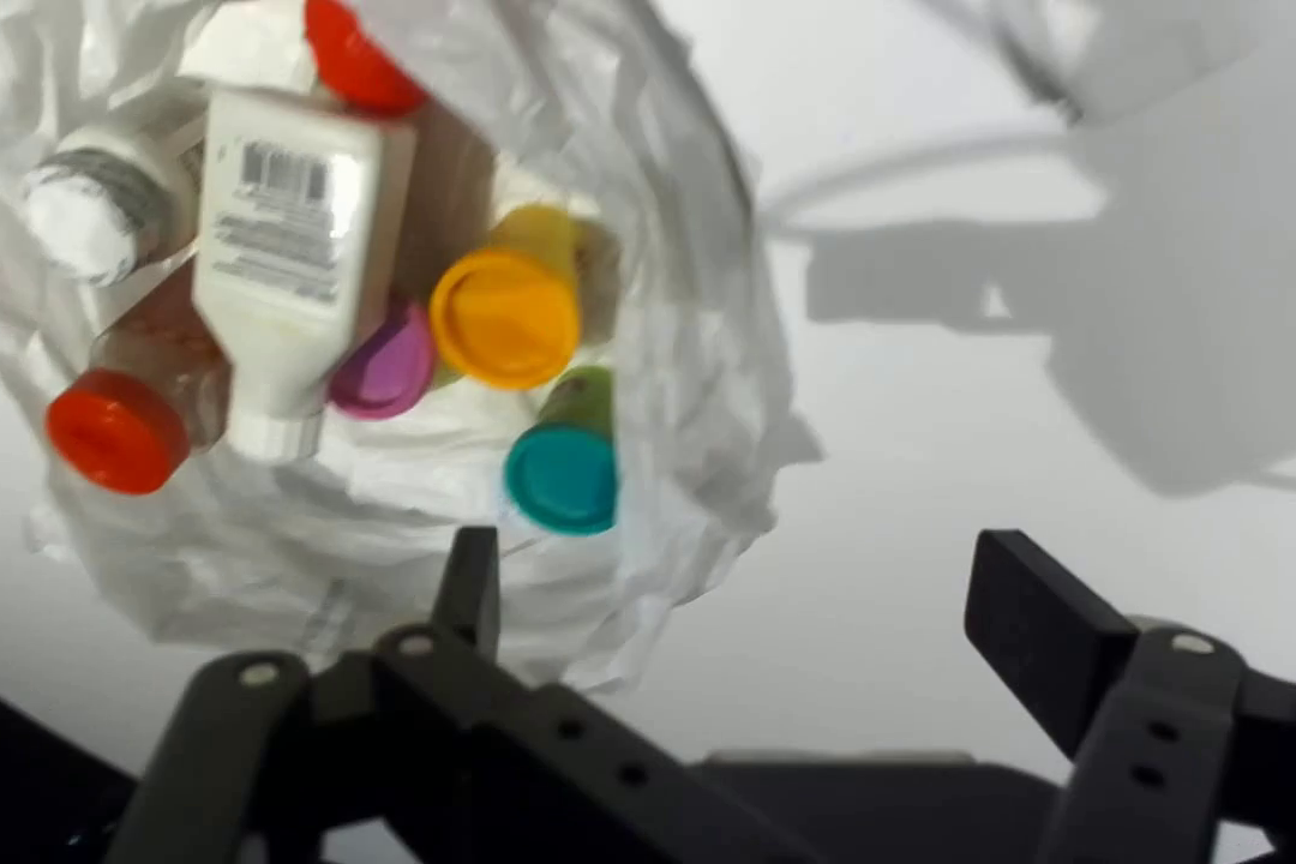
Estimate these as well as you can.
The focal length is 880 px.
> Suppose the white bottle at (309, 166) got nudged directly away from the orange-lidded cup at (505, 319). Would it move to the left or right in the image?
Left
> A bar sliding in from the right side of the image would reach which one last, the white bottle at (309, 166) or the orange-lidded cup?
The white bottle
> If this photo were flipped upside down, would the orange-lidded cup appear above the white bottle at (309, 166)?
Yes
